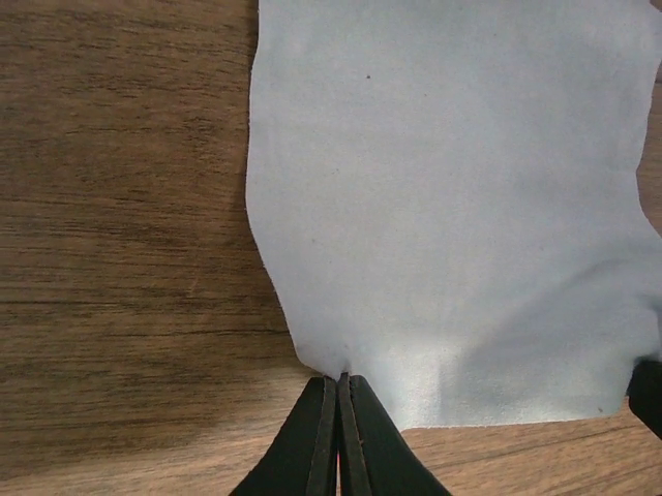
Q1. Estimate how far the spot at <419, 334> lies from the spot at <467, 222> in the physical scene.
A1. It comes to 37 millimeters.

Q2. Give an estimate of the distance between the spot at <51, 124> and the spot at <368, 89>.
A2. Looks like 73 millimeters.

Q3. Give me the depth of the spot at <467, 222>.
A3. Maybe 122 millimeters.

